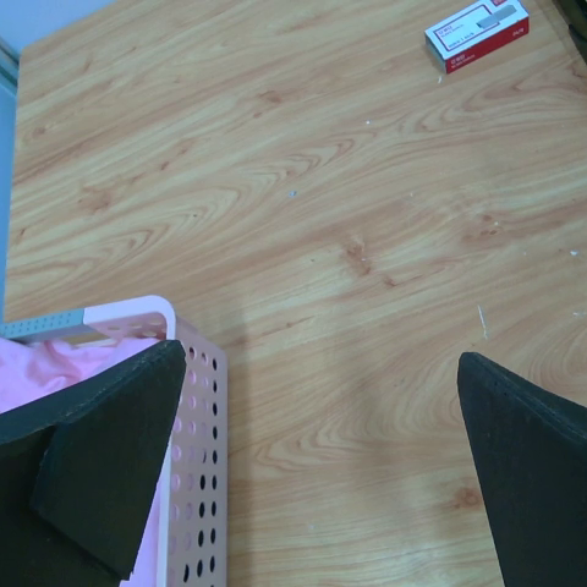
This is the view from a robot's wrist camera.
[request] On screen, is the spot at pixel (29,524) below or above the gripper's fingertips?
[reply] Below
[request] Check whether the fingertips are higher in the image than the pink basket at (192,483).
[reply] Yes
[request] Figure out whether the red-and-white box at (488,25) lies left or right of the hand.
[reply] Right
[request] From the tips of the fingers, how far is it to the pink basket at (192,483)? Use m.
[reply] About 0.160 m
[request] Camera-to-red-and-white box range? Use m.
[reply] About 0.358 m
